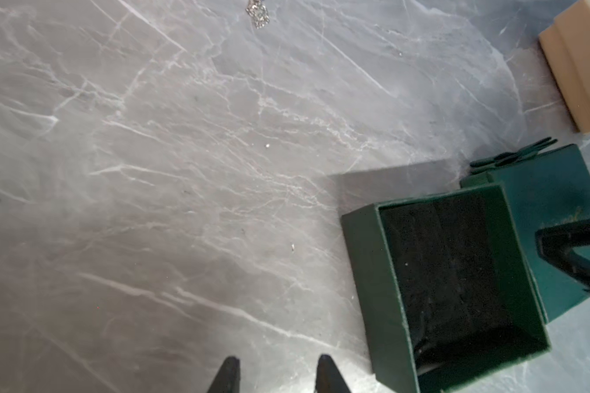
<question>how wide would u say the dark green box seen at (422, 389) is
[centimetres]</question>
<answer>8.6</answer>
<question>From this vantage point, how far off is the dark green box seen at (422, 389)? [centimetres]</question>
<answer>12.9</answer>
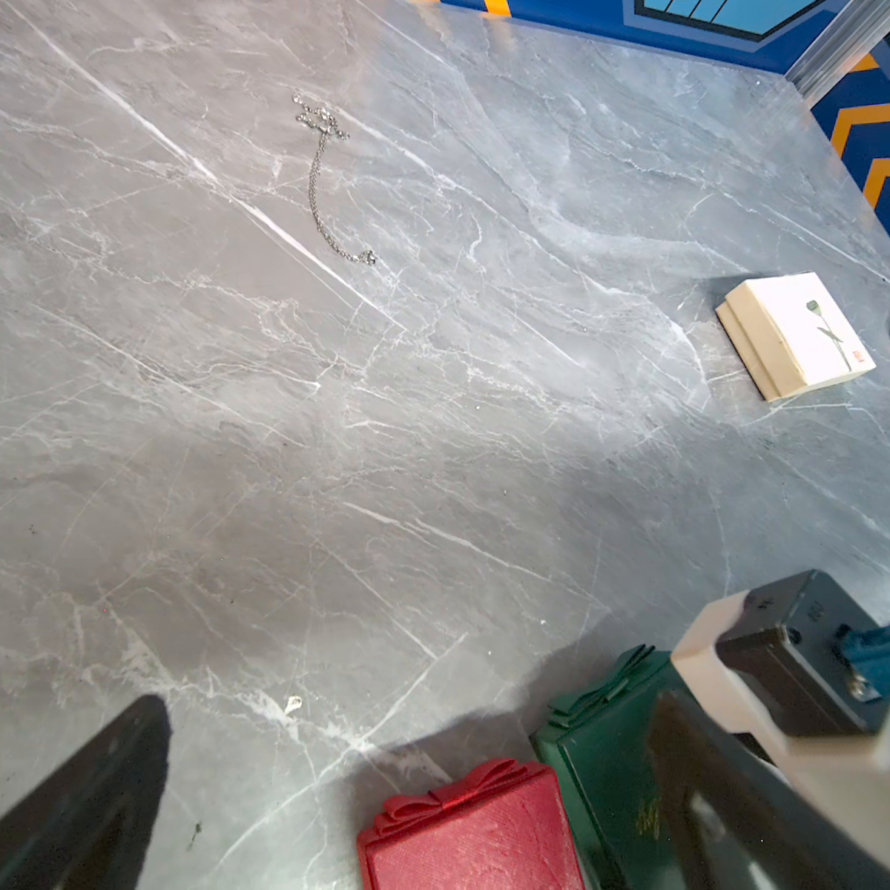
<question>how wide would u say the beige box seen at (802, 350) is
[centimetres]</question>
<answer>9.0</answer>
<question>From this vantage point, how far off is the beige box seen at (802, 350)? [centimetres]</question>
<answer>37.2</answer>
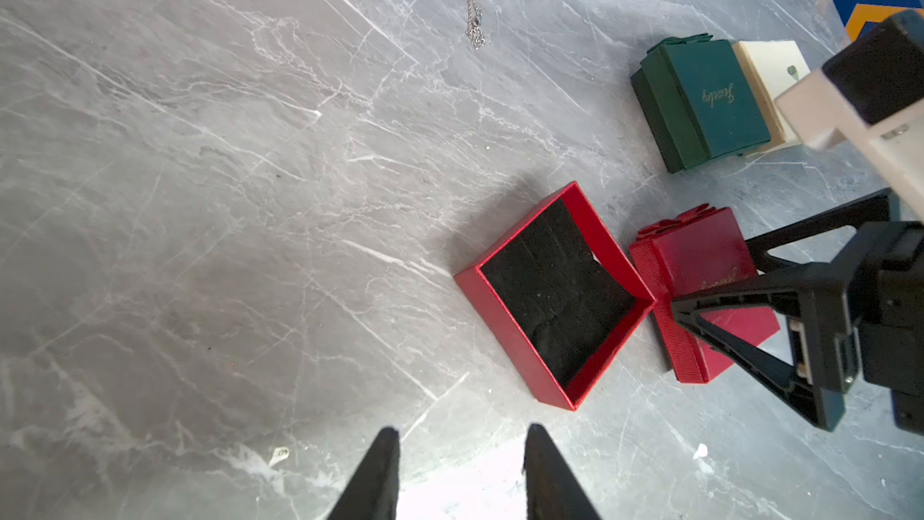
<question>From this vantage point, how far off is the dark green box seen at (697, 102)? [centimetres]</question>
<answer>27.0</answer>
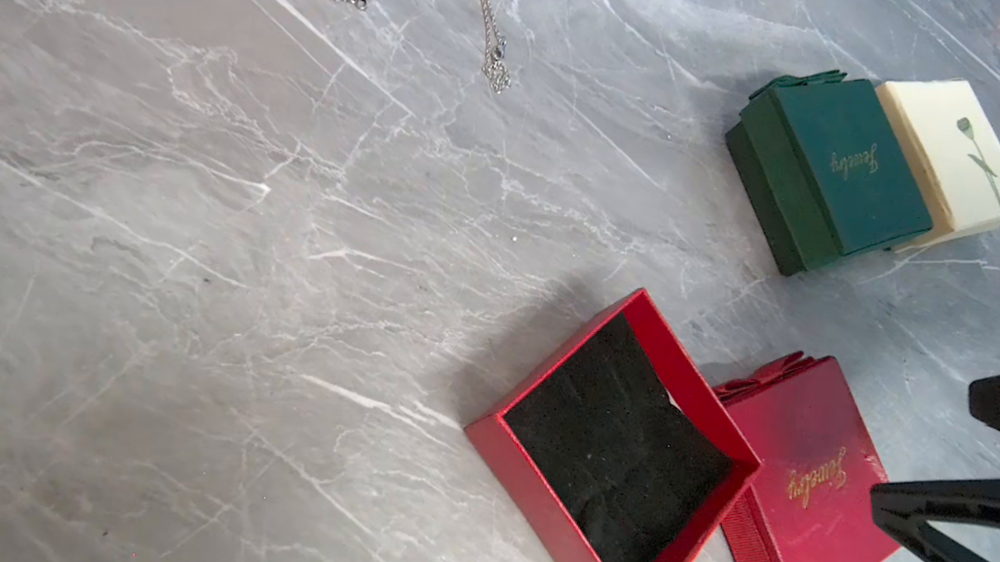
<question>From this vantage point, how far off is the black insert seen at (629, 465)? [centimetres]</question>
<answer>21.7</answer>
